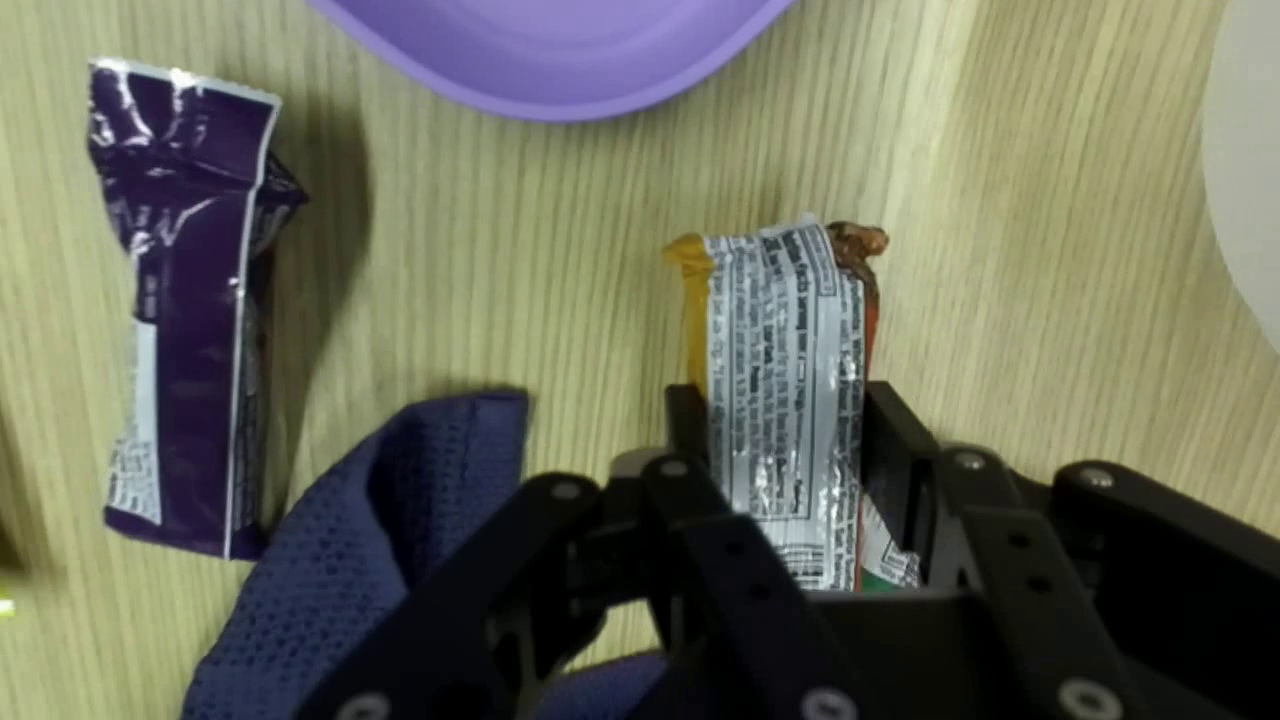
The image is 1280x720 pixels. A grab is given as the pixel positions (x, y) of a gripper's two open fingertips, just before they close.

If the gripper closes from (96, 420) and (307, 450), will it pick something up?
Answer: Yes

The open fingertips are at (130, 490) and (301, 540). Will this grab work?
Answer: No

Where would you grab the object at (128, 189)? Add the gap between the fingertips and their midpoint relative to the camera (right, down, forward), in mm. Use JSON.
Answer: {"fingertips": [[99, 311], [364, 335]], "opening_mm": 72, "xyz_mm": [-115, -8, 202]}

